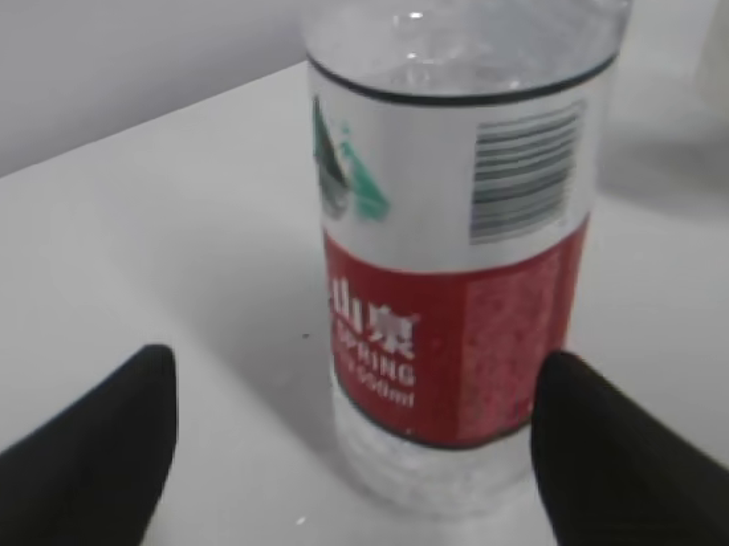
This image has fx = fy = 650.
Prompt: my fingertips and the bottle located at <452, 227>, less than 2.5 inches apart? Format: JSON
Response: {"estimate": true}

